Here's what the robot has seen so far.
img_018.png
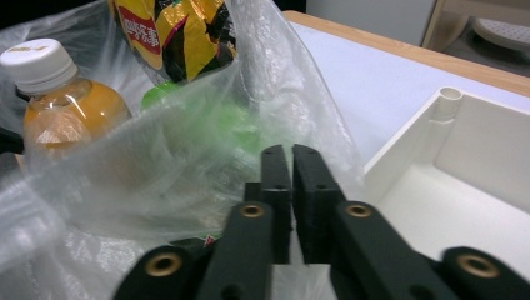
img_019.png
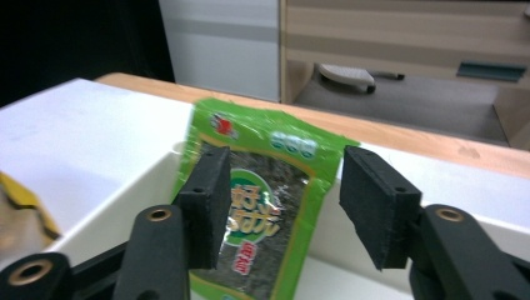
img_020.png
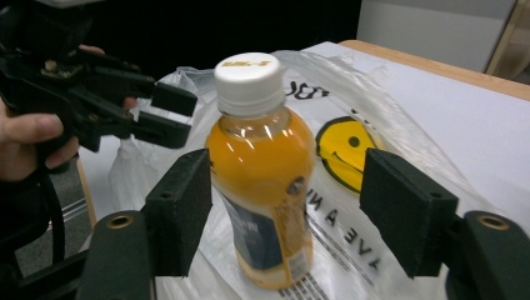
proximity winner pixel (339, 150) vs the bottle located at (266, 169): bottle located at (266, 169)
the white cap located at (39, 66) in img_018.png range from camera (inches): 5.7
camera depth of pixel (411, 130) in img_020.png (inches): 6.9
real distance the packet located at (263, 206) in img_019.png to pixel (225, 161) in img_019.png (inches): 3.4
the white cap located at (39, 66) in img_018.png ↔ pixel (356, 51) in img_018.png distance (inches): 16.5
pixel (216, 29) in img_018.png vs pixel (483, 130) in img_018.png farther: pixel (483, 130) in img_018.png
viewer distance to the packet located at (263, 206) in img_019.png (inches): 6.9
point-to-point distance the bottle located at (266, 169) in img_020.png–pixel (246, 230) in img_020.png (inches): 2.0
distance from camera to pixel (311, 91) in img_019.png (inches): 69.3
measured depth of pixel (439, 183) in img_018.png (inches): 10.1
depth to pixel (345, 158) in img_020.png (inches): 11.4
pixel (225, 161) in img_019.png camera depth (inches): 3.7
